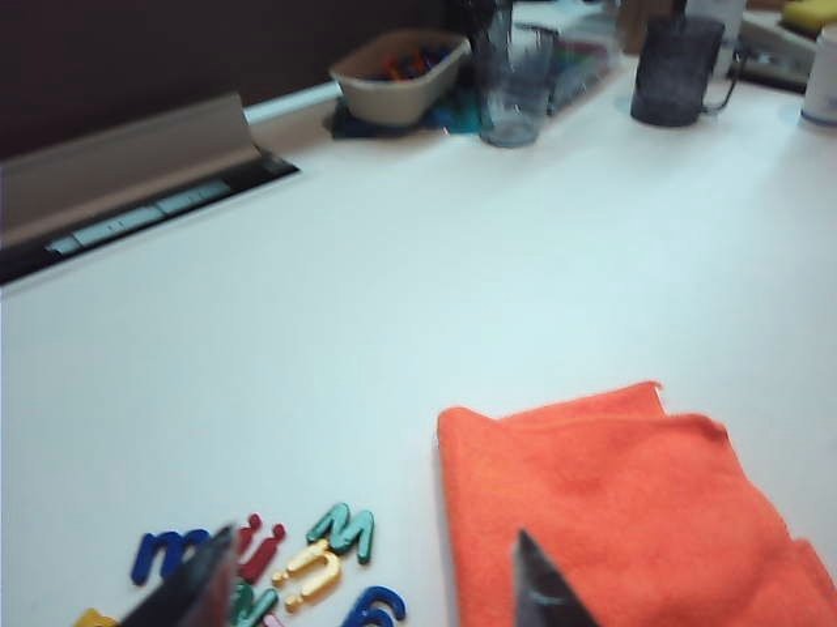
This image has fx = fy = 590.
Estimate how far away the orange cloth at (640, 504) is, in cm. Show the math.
True size ≈ 14.9 cm
Edges: (446, 504), (770, 504)
Size in the image = 770 - 446 = 324 px
Depth = focal length · true size / size in the image = 590 · 14.9 / 324 = 27.1 cm
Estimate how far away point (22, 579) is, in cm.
27.1
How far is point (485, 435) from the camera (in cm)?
30.4
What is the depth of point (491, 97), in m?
0.58
